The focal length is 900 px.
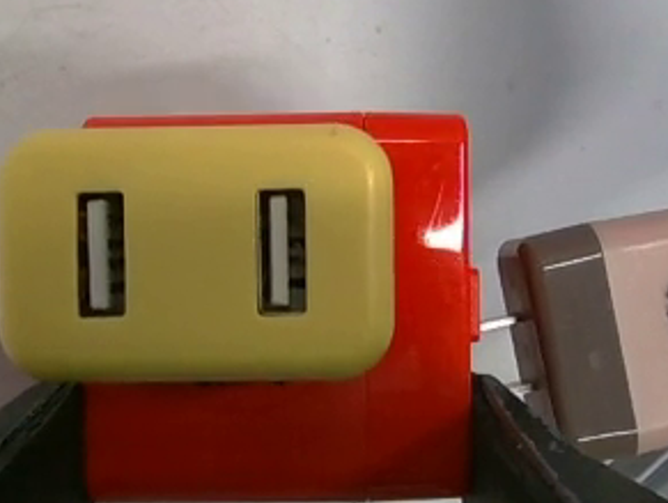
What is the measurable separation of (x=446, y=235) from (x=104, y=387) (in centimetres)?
5.4

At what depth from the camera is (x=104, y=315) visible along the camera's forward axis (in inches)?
4.00

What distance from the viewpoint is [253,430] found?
0.130 meters

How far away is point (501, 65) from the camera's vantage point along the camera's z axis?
0.284 m

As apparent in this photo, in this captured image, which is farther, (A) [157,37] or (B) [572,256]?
(A) [157,37]

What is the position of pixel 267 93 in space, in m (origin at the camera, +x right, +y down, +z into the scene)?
(-0.016, -0.038, 0.216)

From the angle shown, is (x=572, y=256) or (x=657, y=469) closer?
(x=572, y=256)

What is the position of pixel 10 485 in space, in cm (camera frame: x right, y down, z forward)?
(-3.7, 2.7, 10.1)

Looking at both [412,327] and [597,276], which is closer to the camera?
[412,327]

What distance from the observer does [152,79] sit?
0.636 ft

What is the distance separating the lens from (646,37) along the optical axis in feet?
1.161

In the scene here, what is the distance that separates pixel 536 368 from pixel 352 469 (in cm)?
4.5

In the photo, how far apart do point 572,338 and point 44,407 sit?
86mm

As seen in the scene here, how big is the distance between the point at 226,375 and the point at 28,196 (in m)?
0.030

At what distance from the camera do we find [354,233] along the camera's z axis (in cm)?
10.3

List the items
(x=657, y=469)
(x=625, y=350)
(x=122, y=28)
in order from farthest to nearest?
1. (x=657, y=469)
2. (x=122, y=28)
3. (x=625, y=350)

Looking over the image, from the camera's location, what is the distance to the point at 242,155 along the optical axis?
10.2 cm

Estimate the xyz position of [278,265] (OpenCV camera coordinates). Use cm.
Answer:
(-0.6, 0.2, 10.2)

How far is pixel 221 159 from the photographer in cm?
10.2

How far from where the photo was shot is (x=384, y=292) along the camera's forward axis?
10.5 cm

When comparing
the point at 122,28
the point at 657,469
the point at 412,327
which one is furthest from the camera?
the point at 657,469

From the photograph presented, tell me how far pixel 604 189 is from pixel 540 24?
6.5cm

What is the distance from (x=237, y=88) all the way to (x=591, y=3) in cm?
17.0
